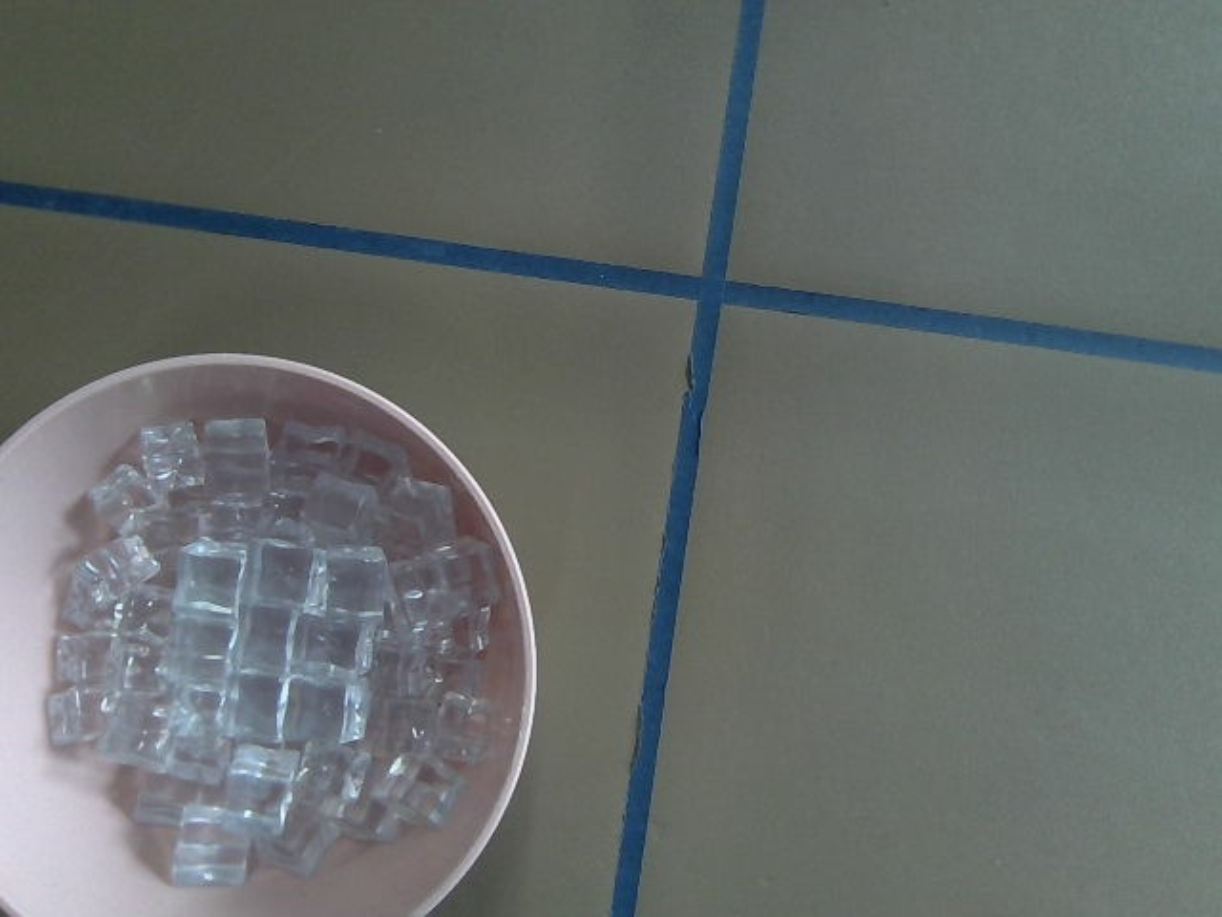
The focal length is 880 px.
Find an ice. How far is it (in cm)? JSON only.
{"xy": [210, 851], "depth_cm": 32.4}
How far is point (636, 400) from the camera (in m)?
0.38
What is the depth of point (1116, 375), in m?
0.38
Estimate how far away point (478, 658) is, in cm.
33.3
